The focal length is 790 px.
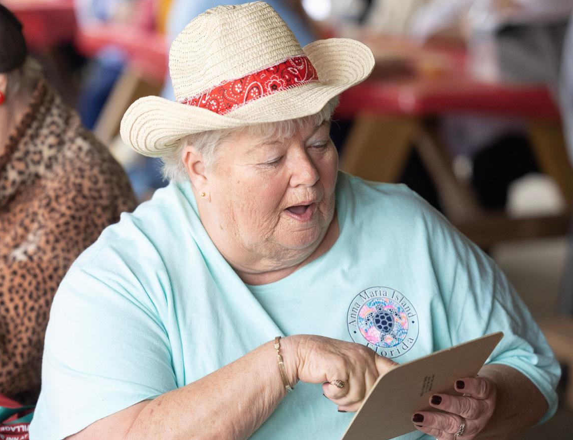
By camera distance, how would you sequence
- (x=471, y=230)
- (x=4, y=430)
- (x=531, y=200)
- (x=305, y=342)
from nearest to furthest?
1. (x=305, y=342)
2. (x=4, y=430)
3. (x=471, y=230)
4. (x=531, y=200)

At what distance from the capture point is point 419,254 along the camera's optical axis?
5.25ft

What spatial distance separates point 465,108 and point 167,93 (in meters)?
1.43

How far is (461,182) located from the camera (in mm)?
4173

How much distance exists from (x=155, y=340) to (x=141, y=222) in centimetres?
27

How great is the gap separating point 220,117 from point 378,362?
0.50 m

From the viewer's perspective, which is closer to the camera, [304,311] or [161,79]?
[304,311]

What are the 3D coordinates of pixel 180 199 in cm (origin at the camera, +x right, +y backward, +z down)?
(-22, -163, -4)

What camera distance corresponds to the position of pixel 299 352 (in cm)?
132

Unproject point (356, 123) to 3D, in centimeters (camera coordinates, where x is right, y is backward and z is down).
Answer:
(38, -431, -53)

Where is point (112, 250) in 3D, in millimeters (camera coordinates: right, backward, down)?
(-334, -1514, 58)

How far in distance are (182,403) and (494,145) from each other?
3607 millimetres

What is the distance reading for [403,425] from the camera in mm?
1392

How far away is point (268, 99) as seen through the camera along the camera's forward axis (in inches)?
56.2

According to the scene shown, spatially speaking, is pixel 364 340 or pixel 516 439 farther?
pixel 516 439

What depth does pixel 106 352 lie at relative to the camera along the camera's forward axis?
139 centimetres

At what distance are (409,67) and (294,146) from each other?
245 cm

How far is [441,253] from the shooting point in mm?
1636

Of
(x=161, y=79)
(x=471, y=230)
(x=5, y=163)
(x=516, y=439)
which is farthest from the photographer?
(x=161, y=79)

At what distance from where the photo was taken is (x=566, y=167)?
4232 millimetres

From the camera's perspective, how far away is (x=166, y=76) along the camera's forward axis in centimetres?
449

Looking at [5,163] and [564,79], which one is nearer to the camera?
[5,163]

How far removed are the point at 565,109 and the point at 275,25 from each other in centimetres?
205
